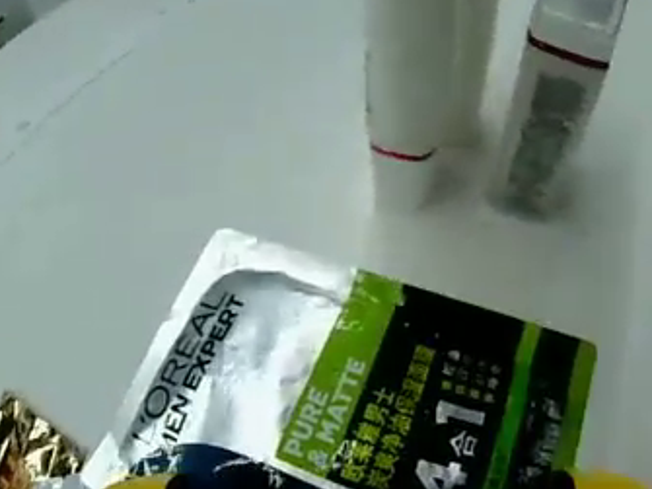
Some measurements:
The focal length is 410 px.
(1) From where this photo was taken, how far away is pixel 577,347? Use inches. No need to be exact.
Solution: 5in
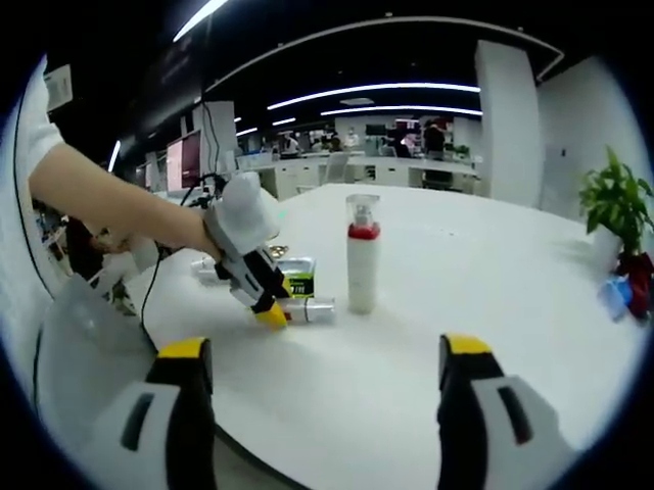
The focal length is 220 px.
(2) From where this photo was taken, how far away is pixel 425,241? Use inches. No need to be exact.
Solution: 19in
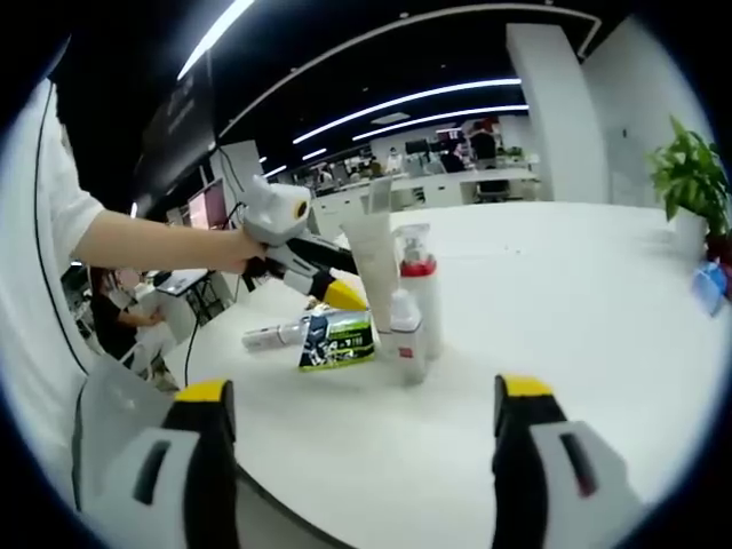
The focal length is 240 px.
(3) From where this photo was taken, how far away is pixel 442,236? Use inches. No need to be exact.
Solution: 27in
